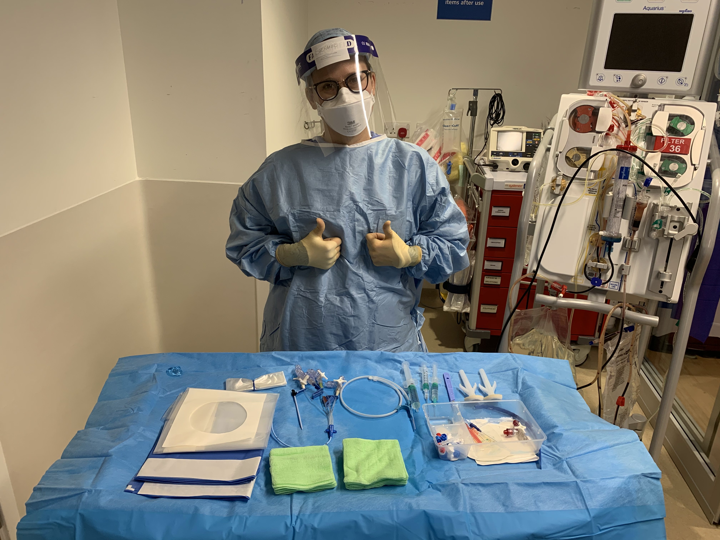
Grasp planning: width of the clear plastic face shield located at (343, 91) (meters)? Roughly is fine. 0.23 m
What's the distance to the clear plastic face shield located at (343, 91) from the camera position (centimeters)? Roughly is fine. 130 cm
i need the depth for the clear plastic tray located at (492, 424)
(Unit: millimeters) 1129 mm
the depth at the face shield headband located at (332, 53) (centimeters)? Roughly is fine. 127 cm
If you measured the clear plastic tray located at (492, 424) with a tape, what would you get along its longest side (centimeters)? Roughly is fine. 21 cm
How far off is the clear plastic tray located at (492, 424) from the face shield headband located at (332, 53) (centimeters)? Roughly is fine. 80 cm
